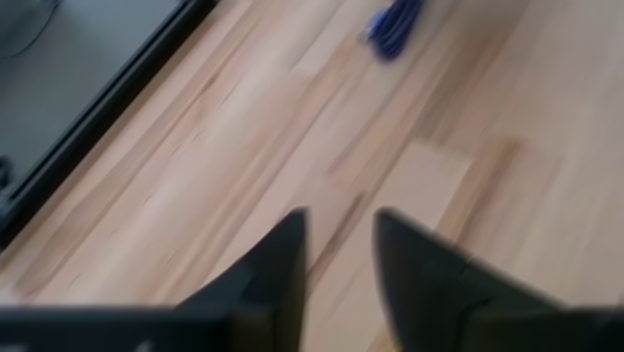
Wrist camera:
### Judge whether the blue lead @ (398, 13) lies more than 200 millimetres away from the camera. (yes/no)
yes

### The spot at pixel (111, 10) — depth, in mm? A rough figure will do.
about 2055 millimetres

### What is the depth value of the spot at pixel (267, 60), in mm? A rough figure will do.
about 346 millimetres

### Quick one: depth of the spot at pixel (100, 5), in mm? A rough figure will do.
about 2111 millimetres

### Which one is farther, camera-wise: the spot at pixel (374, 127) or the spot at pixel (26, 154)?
the spot at pixel (26, 154)

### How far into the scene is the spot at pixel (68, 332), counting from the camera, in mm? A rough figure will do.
about 36 millimetres

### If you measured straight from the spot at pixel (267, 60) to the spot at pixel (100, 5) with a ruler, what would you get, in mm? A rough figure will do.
about 2240 millimetres

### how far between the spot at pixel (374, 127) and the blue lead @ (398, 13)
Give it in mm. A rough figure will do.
about 103 millimetres

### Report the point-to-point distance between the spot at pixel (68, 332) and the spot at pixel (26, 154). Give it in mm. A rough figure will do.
about 2055 millimetres

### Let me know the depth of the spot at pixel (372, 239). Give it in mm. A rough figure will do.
about 250 millimetres

